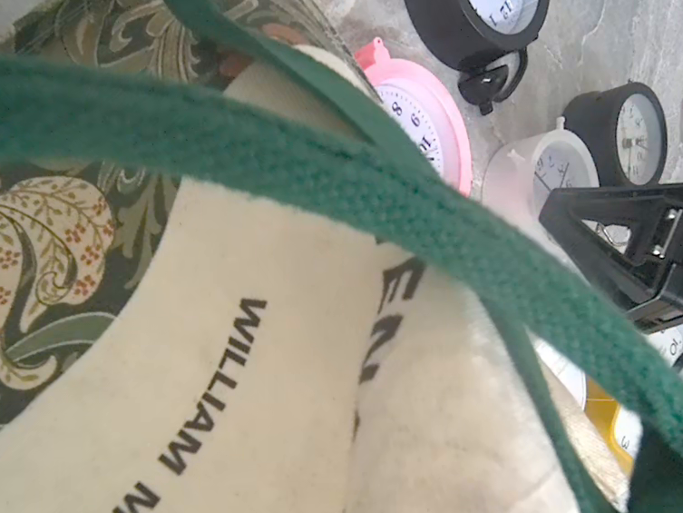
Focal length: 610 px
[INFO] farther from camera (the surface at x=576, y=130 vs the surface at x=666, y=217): the surface at x=576, y=130
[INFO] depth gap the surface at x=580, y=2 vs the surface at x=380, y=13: 4.8 in
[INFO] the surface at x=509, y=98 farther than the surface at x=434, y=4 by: 2.6 in
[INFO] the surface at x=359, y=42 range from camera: 16.1 in
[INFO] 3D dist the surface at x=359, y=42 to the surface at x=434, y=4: 2.2 in
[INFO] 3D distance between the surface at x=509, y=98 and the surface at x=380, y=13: 5.0 in
